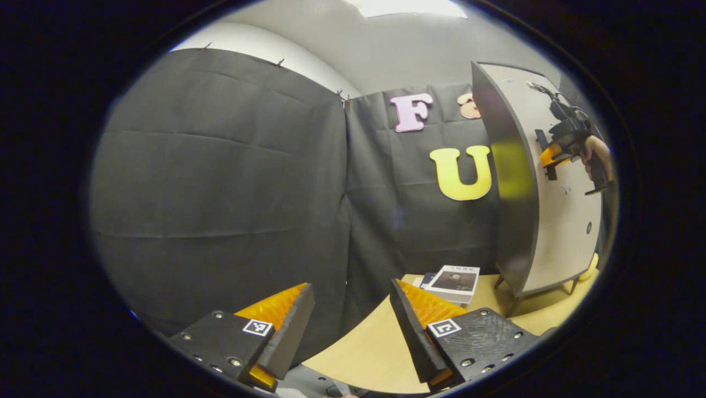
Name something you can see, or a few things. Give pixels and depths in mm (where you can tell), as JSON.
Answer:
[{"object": "dark glossy side panel", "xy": [510, 181]}, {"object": "handle", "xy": [550, 174]}, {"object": "light wooden table", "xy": [374, 343]}, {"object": "book", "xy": [455, 282], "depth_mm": 508}]

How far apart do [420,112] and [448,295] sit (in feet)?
3.77

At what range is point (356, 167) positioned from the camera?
1107 millimetres

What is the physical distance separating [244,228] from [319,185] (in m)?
0.48

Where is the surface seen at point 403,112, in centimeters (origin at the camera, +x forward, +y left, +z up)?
(103.0, -34.3, 66.2)

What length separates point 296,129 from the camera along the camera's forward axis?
83.0 centimetres

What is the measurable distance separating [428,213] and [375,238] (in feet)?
1.18

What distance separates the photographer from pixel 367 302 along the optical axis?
1.08 meters

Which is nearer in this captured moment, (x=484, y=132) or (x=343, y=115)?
(x=484, y=132)

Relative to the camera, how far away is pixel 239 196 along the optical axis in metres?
0.56

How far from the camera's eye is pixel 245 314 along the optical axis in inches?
2.90

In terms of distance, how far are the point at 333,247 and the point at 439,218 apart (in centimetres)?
61.6

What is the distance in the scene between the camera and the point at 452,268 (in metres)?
0.65

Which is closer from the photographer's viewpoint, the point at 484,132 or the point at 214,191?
the point at 214,191

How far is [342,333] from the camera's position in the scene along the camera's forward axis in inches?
36.15

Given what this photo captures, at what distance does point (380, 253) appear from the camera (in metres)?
1.04

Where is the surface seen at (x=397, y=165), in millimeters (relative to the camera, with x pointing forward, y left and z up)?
(1030, -267, 232)

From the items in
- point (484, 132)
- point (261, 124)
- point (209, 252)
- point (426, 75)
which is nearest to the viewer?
point (209, 252)
